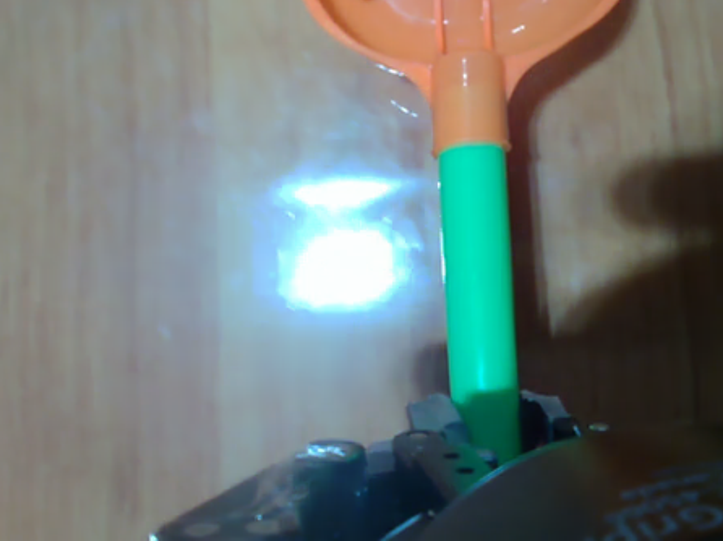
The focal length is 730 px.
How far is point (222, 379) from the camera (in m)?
0.300
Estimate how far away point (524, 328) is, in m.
0.281
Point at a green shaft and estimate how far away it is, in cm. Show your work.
Position in the image: (474, 195)
Endpoints: (447, 304), (513, 301)
Apparent span = √((513 − 447)² + (304 − 301)²) = 66 px
Actual span ≈ 1.6 cm
Distance = focal length × actual span ÷ apparent span = 730 × 1.6 ÷ 66 = 17.7 cm
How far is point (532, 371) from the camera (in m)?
0.281
